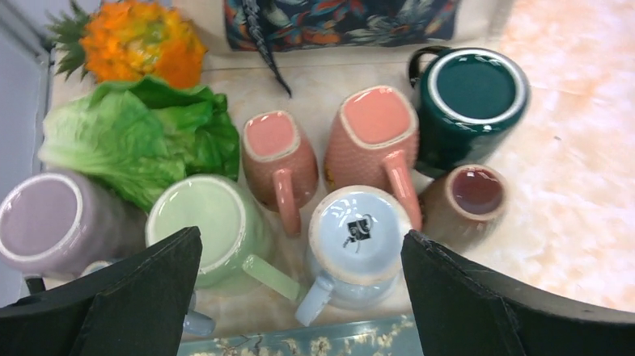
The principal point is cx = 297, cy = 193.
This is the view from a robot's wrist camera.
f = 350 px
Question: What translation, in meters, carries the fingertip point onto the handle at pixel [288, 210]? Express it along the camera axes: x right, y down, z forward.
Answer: (-0.007, -0.006, 0.124)

